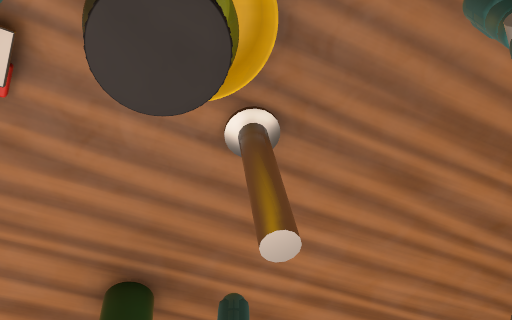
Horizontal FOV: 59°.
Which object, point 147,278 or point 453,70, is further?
point 147,278

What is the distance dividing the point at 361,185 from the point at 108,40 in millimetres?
373

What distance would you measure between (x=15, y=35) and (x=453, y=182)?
499mm

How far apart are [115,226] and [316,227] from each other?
0.799 ft

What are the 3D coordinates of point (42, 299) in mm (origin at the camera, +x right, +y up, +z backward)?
(-271, -177, -575)

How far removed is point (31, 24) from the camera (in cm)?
40.1

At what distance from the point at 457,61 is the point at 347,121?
0.128m

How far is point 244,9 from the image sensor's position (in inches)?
15.89

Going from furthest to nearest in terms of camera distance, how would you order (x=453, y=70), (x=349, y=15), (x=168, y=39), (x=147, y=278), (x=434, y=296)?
(x=434, y=296) > (x=147, y=278) > (x=453, y=70) > (x=349, y=15) > (x=168, y=39)

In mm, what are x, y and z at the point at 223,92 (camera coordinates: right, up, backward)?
(-29, 60, -403)

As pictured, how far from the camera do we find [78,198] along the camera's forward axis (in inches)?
19.79

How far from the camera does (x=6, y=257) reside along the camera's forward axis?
53.3 cm

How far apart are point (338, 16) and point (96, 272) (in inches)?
16.23

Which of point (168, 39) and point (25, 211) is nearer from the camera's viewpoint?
point (168, 39)

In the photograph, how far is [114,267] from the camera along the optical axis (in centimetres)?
56.2

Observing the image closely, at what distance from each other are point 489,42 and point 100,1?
0.396 metres

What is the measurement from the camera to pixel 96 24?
0.795 ft

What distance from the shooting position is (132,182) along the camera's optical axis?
50.0 centimetres

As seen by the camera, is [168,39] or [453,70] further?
[453,70]

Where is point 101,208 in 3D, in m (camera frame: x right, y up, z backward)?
(-0.175, -0.055, -0.513)

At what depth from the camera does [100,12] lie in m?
0.239

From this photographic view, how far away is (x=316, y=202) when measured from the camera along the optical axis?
54.8cm

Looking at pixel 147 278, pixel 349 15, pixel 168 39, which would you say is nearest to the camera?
pixel 168 39
